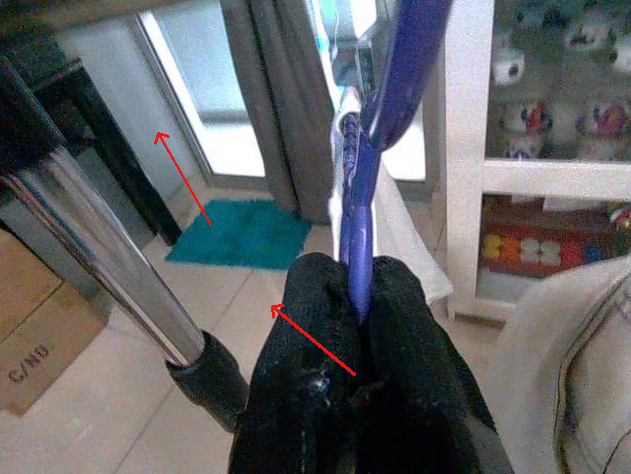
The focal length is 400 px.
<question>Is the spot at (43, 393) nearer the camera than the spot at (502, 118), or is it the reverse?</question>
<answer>spot at (502, 118)</answer>
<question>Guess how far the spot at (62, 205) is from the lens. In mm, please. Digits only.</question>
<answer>133</answer>
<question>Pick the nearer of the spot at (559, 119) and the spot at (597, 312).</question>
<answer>spot at (597, 312)</answer>
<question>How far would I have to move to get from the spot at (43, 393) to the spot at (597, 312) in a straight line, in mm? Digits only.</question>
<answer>1389</answer>
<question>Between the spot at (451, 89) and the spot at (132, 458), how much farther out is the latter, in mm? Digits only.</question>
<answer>330</answer>
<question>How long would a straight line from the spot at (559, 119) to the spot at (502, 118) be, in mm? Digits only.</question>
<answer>83</answer>
